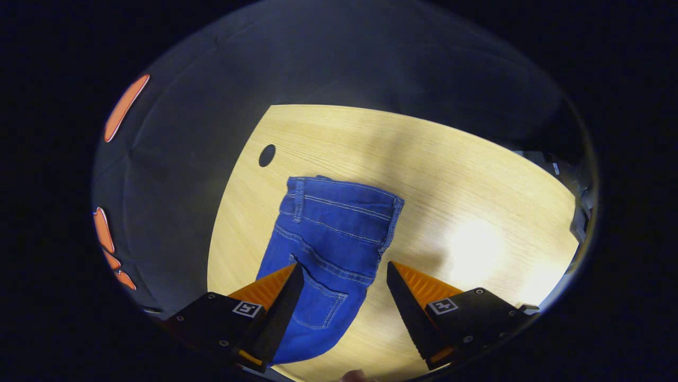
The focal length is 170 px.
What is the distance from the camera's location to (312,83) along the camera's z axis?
413 millimetres

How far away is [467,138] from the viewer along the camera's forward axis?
0.16 m

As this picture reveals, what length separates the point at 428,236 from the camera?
165 mm

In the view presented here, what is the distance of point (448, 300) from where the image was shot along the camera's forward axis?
60mm

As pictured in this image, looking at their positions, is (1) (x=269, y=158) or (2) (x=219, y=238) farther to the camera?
(2) (x=219, y=238)

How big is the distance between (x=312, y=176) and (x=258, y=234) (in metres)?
0.17

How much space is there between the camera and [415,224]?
176 millimetres

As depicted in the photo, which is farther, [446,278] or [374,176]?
[374,176]

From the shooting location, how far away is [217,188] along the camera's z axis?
409 mm

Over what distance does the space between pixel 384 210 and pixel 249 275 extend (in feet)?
1.06

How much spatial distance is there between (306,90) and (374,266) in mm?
546

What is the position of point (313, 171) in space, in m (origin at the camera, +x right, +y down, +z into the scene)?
(-0.043, -0.044, 0.270)

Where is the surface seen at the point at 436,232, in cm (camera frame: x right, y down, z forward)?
(10.6, 4.5, 16.2)

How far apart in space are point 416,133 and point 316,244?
21.4cm

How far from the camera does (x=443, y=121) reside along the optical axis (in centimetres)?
63.3

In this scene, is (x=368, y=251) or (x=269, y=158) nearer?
(x=368, y=251)

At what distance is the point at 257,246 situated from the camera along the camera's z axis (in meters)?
0.30

